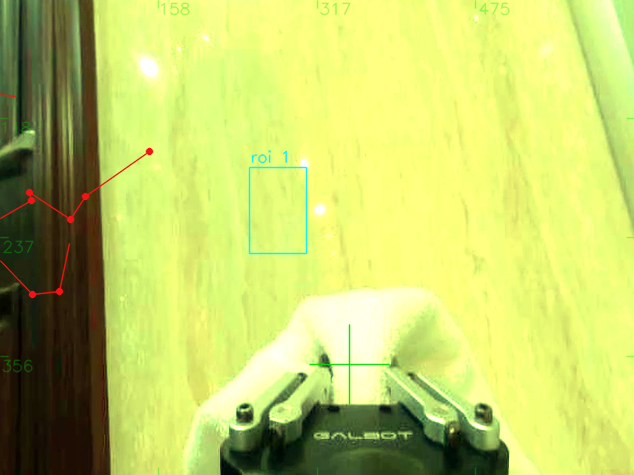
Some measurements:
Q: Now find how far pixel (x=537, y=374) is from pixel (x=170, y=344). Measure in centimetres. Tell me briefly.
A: ~33 cm
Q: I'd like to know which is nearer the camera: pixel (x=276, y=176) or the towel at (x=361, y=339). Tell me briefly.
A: Going with the towel at (x=361, y=339).
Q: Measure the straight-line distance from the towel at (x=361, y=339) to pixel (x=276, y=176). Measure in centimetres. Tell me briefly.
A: I get 19 cm.
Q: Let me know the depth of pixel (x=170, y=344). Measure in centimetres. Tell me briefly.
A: That's 33 cm.
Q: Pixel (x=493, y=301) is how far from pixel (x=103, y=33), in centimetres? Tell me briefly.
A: Around 46 cm.
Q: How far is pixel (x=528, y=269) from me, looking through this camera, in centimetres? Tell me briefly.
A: Around 31 cm.
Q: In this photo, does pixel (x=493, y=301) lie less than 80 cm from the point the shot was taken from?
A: yes
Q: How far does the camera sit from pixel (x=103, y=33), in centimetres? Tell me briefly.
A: 41 cm from the camera.
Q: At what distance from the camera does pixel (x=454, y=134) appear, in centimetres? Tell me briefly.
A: It's about 34 cm away.
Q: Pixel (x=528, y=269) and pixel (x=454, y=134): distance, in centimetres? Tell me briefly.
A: Just about 12 cm.
